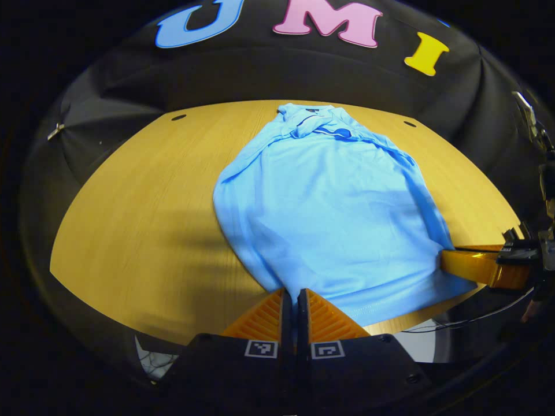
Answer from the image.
Camera-wise, the surface at 280,186 or the surface at 208,276, which is closer? Use a full sentence.
Answer:
From the camera's viewpoint, the closer of the surface at 280,186 and the surface at 208,276 is the surface at 208,276.
How far off is the surface at 397,110 from whoever took this picture? No need to be exact. Use a full sentence.
Answer:
The distance between the lens and the surface at 397,110 is 57 cm.
Tell me whether the surface at 171,252 is closer to the camera than the surface at 285,167.
Answer:
Yep
What is the distance between the camera and the surface at 174,114? No need to be exact. Use a full sentence.
Answer:
The camera is separated from the surface at 174,114 by 54 cm.
